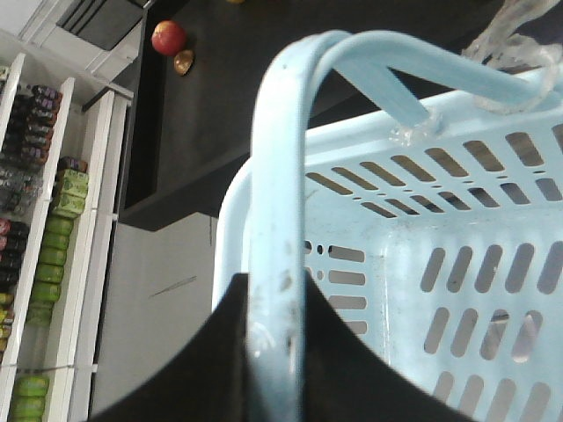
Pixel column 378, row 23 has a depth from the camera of 29 in.
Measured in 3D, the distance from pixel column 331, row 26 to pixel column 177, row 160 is 20 in.
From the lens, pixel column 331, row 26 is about 30 in away.
